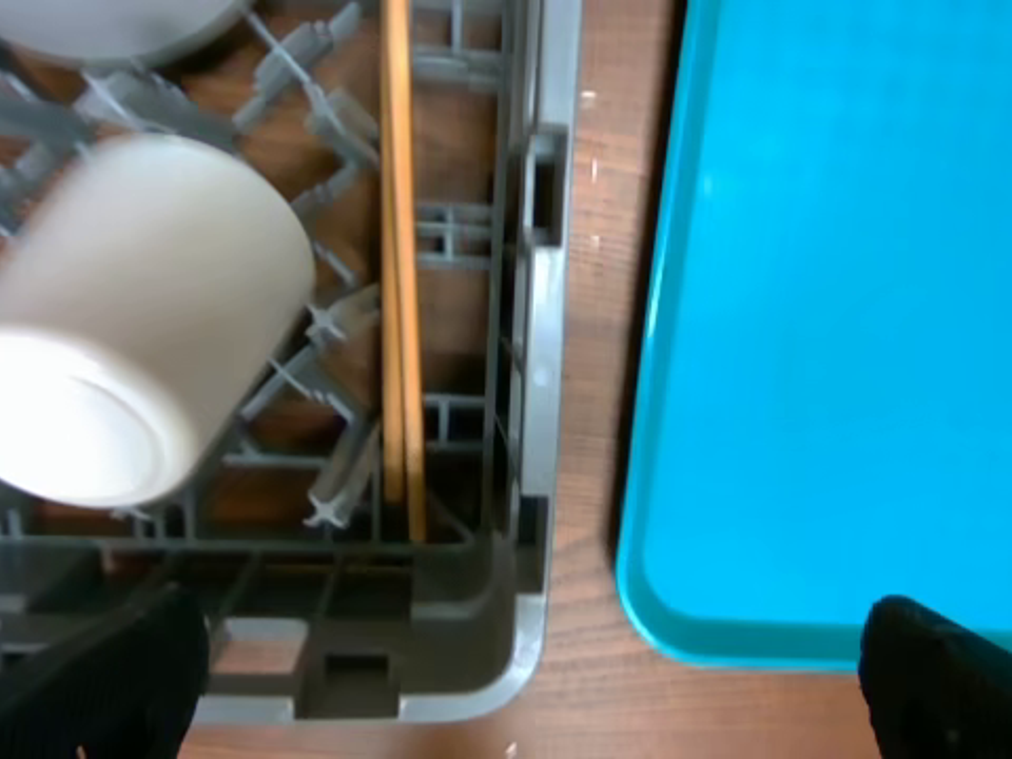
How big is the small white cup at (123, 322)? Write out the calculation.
Real span ≈ 10.2 cm
Endpoints: (12, 483), (237, 159)
Span in the image = √((237 − 12)² + (483 − 159)²) = 394 px
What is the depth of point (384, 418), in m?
0.261
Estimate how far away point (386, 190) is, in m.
0.237
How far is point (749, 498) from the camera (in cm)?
30.3
